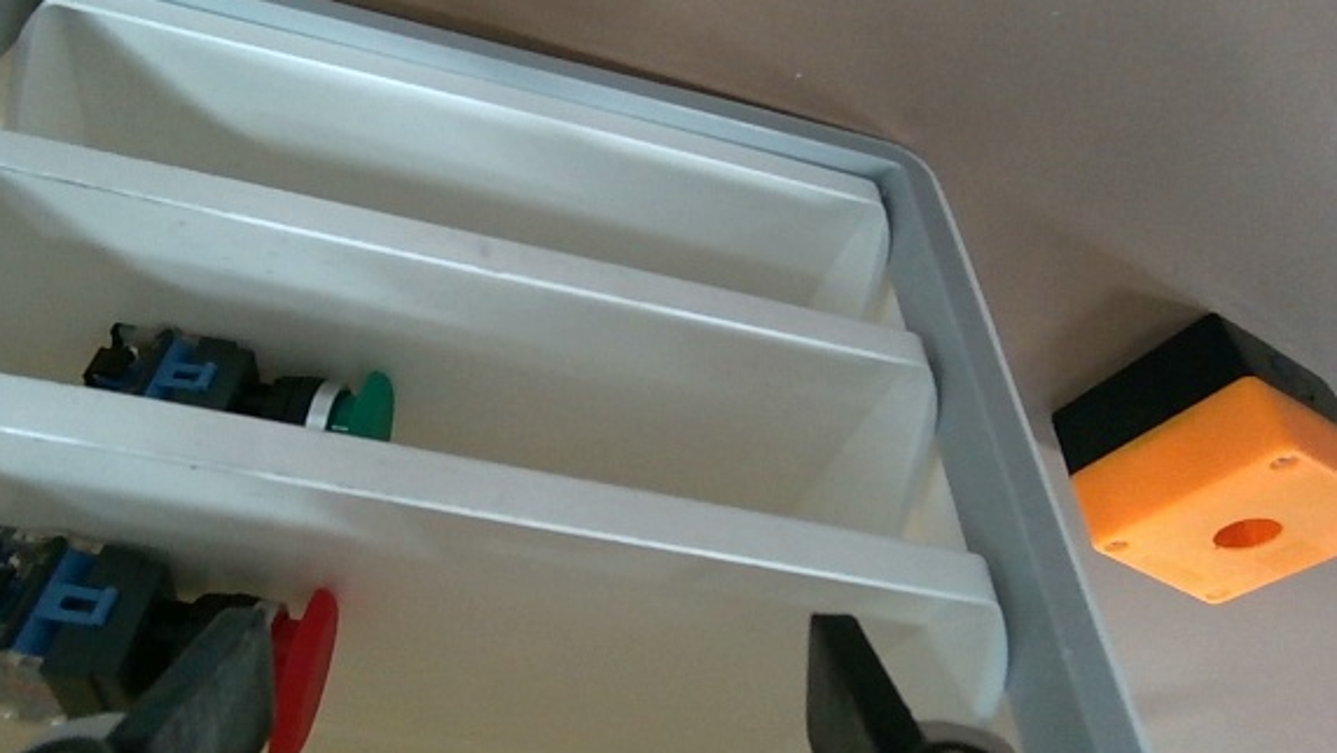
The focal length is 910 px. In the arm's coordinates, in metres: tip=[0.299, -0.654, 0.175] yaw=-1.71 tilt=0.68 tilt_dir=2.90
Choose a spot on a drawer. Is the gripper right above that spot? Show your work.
Drawer: at (545, 546)
Where the gripper would land: (556, 543)
Error right in the image ≈ -0.002 m
Error up in the image ≈ -0.001 m
Image right, in the arm's axes = (cos(yaw), sin(yaw)) = (cos(-1.71), sin(-1.71)) = (-0.139, -0.990)
Image up, in the arm's axes = (-sin(yaw), cos(yaw)) = (0.990, -0.139)
Move = error right × image right + error up × image up = -0.002 × (-0.139, -0.990) + (-0.001) × (0.990, -0.139) = (-0.001, 0.002) m
Goal = tip + move = (0.299, -0.654) + (-0.001, 0.002) = (0.298, -0.652) m
Distance to move = √((-0.001)² + 0.002²) = 0.002 m
Lined up (within 0.02 m)? 0.002 < 0.02, so yes
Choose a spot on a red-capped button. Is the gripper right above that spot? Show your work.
Red-capped button: at (101, 630)
Where the gripper would land: (556, 543)
Error right in the image ≈ -0.097 m
Error up in the image ≈ -0.020 m
Image right, in the arm's axes = (cos(yaw), sin(yaw)) = (cos(-1.71), sin(-1.71)) = (-0.139, -0.990)
Image up, in the arm's axes = (-sin(yaw), cos(yaw)) = (0.990, -0.139)
Move = error right × image right + error up × image up = -0.097 × (-0.139, -0.990) + (-0.020) × (0.990, -0.139) = (-0.006, 0.099) m
Goal = tip + move = (0.299, -0.654) + (-0.006, 0.099) = (0.293, -0.555) m
Distance to move = √((-0.006)² + 0.099²) = 0.099 m
Lined up (within 0.02 m)? 0.099 ≥ 0.02, so no
